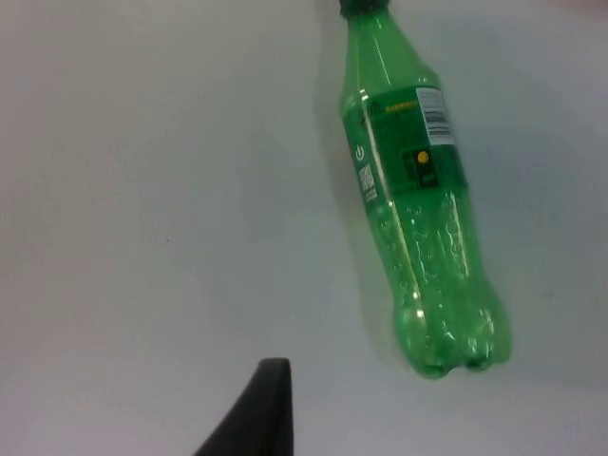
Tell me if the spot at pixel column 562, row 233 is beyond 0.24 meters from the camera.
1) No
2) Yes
2
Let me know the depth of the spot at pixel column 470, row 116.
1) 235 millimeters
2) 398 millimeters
2
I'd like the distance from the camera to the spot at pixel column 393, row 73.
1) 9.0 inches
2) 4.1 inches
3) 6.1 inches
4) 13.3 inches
4
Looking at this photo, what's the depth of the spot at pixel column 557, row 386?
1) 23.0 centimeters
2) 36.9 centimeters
2
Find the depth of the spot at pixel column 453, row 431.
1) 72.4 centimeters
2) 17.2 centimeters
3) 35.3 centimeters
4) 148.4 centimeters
3
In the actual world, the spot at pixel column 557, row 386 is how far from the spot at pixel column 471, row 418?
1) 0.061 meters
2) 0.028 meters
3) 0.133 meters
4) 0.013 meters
1
